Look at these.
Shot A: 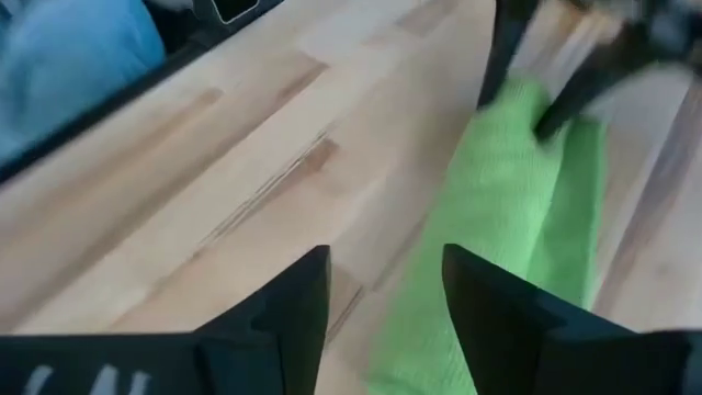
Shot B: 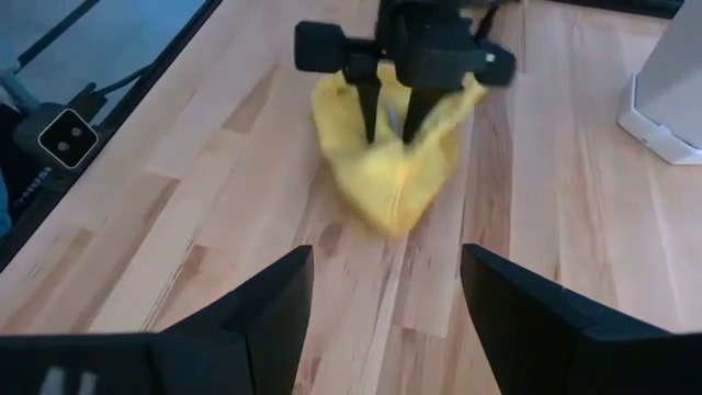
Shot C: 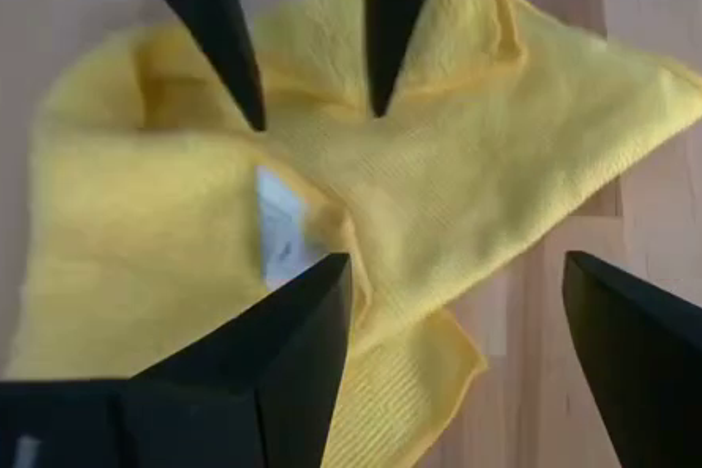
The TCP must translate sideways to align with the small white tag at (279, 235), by 52 millimeters left.
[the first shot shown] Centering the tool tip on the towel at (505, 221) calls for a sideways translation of 63 millimeters right.
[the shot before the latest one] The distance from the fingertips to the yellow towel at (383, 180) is 192 millimeters.
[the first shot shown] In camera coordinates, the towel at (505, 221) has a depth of 177 millimeters.
